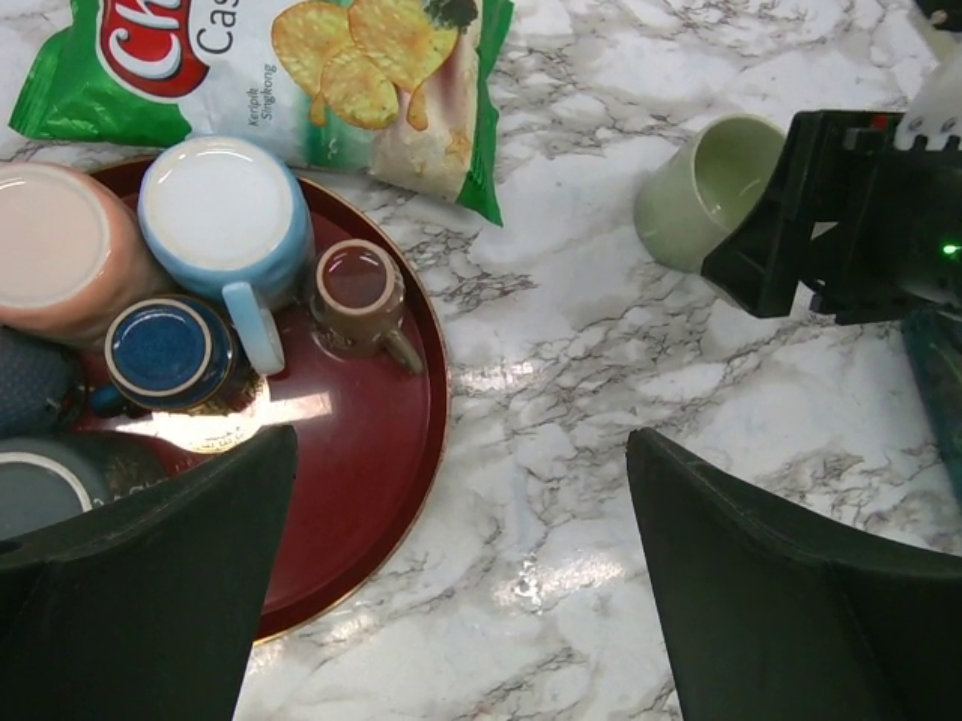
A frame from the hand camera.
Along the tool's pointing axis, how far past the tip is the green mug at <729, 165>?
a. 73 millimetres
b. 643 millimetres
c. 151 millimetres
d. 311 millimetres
d
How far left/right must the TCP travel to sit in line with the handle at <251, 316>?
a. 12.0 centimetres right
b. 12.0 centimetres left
b
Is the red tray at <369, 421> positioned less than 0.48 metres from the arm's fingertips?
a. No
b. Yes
b
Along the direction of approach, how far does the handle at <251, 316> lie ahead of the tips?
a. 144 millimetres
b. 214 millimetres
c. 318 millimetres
a
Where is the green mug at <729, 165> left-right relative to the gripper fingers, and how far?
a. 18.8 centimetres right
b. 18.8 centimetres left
a
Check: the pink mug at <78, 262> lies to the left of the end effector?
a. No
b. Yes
b
